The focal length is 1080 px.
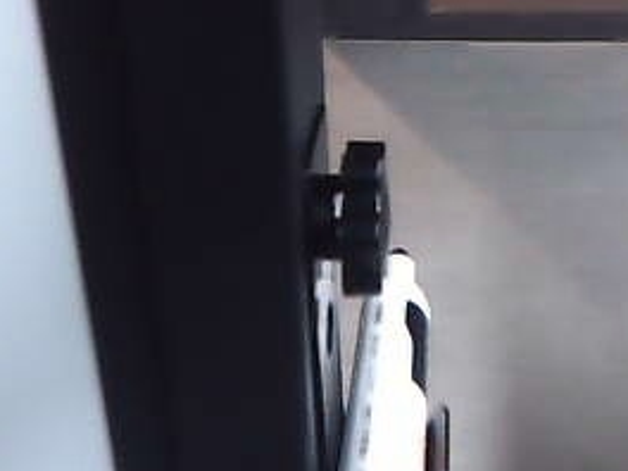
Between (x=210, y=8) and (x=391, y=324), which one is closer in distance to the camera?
(x=210, y=8)

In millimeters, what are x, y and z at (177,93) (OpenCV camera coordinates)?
(-18, -18, 141)

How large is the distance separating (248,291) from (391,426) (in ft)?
0.16

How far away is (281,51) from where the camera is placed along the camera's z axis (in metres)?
0.14

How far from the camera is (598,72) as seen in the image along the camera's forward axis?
2609mm

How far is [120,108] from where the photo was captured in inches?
5.97

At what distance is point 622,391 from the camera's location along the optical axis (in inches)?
60.39

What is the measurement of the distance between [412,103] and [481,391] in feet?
3.52

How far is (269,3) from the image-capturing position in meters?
0.13

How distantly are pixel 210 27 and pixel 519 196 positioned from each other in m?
1.97

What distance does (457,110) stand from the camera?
2433 mm

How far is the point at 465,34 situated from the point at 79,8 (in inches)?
107.36

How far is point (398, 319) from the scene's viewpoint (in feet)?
0.72

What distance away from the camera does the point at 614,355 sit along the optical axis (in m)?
1.61

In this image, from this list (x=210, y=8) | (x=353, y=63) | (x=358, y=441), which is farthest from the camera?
(x=353, y=63)

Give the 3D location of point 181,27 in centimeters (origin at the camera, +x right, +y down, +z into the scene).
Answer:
(-1.6, -2.6, 13.7)

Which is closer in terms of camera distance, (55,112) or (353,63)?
(55,112)

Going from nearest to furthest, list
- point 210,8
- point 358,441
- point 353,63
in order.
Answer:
point 210,8 → point 358,441 → point 353,63

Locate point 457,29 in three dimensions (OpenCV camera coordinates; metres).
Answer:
(0.373, -0.533, 2.800)

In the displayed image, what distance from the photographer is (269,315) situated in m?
0.15

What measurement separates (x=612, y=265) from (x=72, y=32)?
5.808 ft

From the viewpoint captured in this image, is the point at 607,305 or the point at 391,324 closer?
the point at 391,324

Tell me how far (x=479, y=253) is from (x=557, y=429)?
18.93 inches
